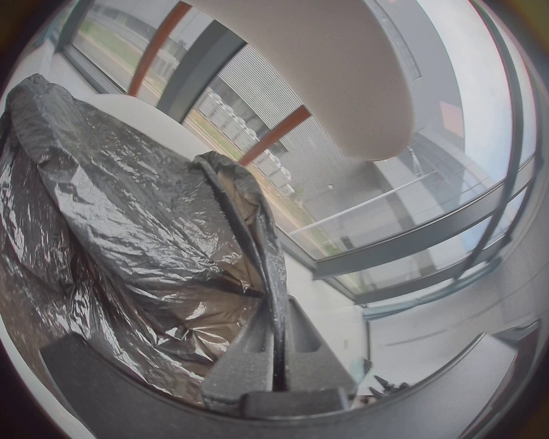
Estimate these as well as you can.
How far are pixel (374, 299) and pixel (341, 128) from each other in cm?
=> 265.6 cm
Which one is closer to the lens, pixel (341, 128) or pixel (280, 102), in this image?
=> Pixel (341, 128)
For pixel (336, 178) and pixel (355, 133), whose distance to the camera is larger?
=> Pixel (336, 178)
Is pixel (374, 299) further away from the camera than pixel (279, 148)?
=> Yes
Tell me the distance between pixel (280, 102) and pixel (336, 178). (Unit: cm)
=> 44.6 cm
How far back from the lens is pixel (313, 152) in cm?
=> 63.0 cm
What's the as-the-crow-flies distance from pixel (355, 133) to pixel (279, 148) in cm?
=> 52.7 cm
